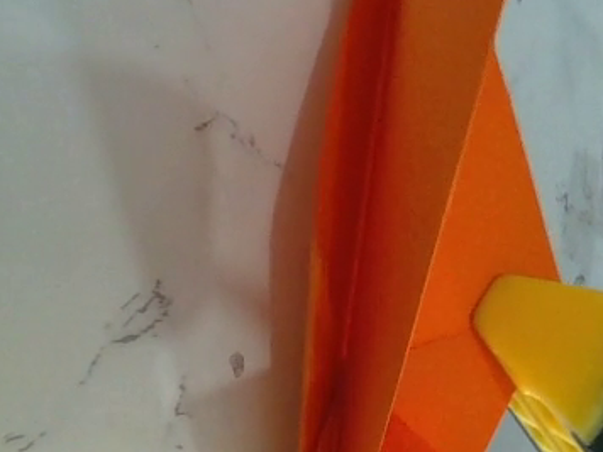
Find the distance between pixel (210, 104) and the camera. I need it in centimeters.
12.4
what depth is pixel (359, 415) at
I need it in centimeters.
14.0
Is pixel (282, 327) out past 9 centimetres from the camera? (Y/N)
Y.
